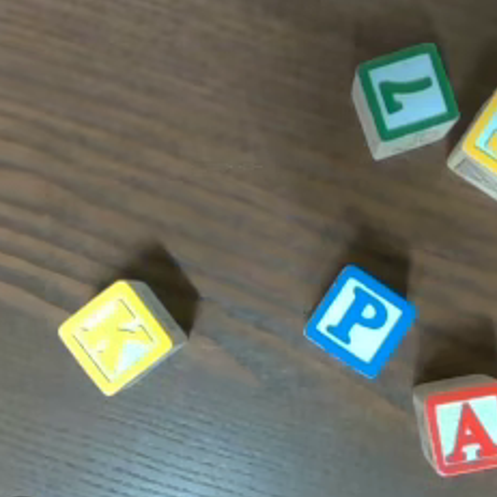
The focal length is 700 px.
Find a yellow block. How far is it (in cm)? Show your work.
Position in the image: (117, 338)
Edges: (80, 365), (152, 310)
Apparent size = sqrt((152 - 80)^2 + (365 - 310)^2) = 91 px
Actual size: about 3.1 cm
Depth = focal length * actual size / apparent size = 700 * 3.1 / 91 = 23.8 cm
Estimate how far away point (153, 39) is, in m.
0.276
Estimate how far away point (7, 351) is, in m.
0.273
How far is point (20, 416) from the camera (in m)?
0.272
